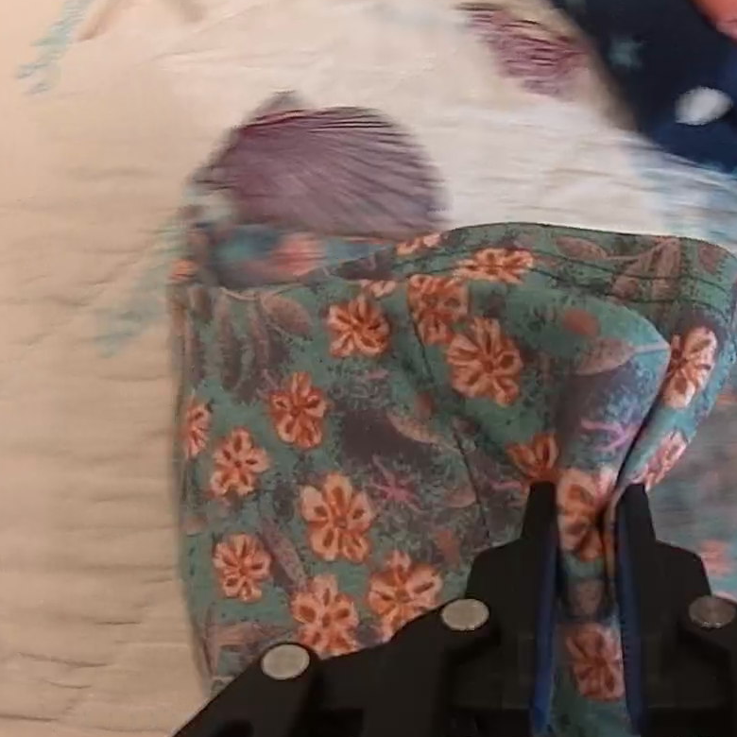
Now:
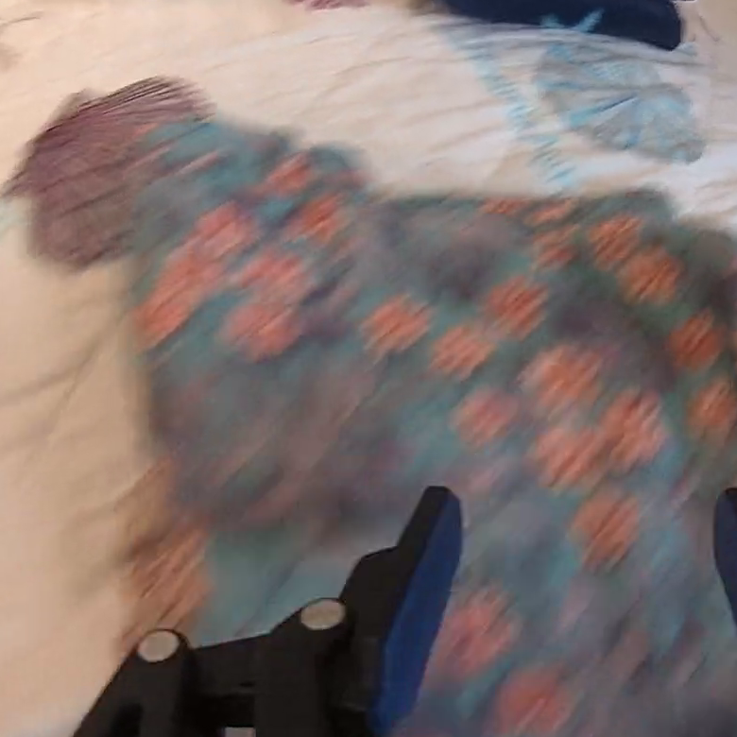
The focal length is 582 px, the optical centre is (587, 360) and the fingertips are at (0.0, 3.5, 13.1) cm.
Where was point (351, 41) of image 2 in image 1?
[559, 138]
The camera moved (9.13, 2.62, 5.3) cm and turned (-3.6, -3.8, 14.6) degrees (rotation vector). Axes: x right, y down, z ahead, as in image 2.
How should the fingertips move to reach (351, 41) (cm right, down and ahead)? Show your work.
In image 1: (559, 138)
Lens distortion: too large to triangulate
Depth by eye ≈ 24.4 cm
Right of the camera ≈ -11.9 cm
Down from the camera ≈ -16.1 cm
Offset = (right, down, depth) - fingertips = (-11.9, -16.1, 24.4) - (0.0, 3.5, 13.1) = (-11.9, -19.6, 11.3) cm
Would the fingertips close on that exact spot? no
